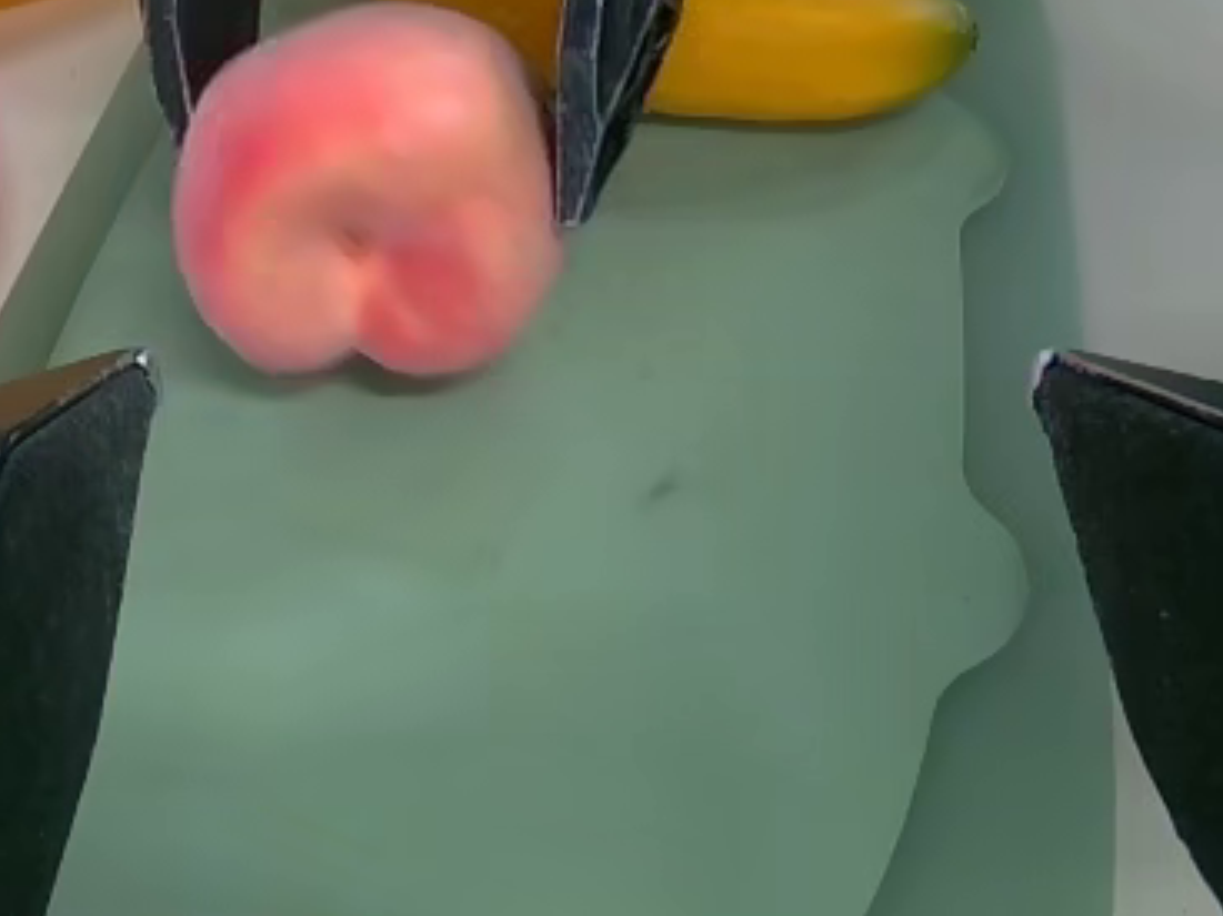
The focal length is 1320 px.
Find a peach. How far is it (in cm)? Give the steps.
Pixel: (361, 194)
Opposite edges: (174, 189), (551, 189)
Apparent size = 551 - 174 = 377 px
Physical size ≈ 6.4 cm
Distance from the camera = focal length · physical size / apparent size = 1320 · 6.4 / 377 = 22.4 cm
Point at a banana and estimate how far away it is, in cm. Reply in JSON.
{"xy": [791, 34], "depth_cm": 25.7}
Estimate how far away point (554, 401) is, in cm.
24.0
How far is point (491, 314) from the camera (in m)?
0.218
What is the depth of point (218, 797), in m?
0.201
